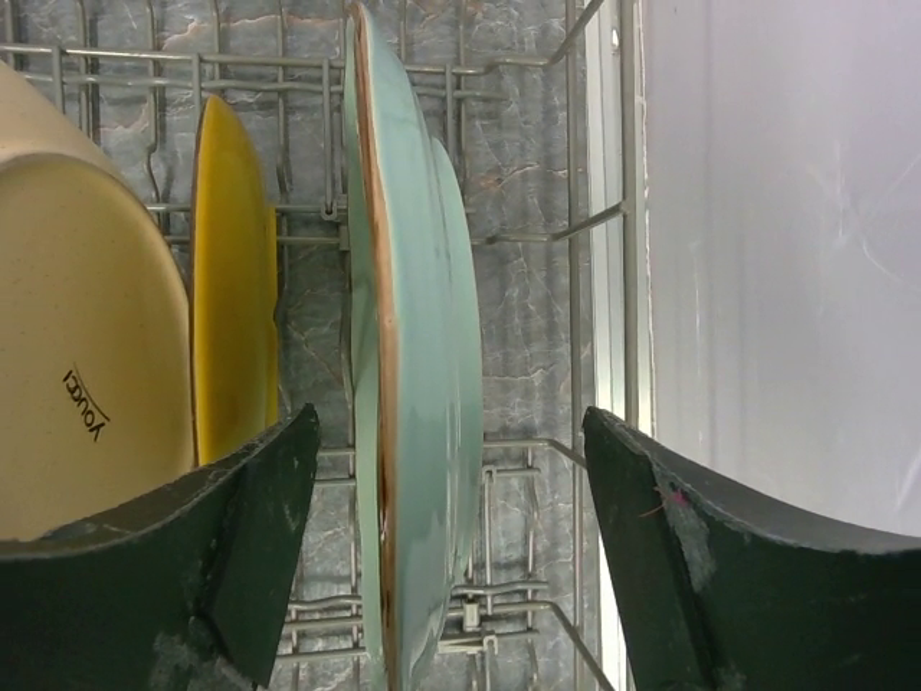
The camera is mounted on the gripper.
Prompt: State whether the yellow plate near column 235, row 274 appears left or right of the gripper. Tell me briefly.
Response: Easy: left.

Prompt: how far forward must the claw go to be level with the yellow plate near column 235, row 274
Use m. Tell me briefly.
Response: 0.024 m in the pointing direction.

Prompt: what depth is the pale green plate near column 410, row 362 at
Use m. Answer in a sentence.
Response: It's 0.089 m away.

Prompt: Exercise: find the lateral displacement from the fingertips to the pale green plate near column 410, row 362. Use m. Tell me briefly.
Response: Something like 0.006 m to the left.

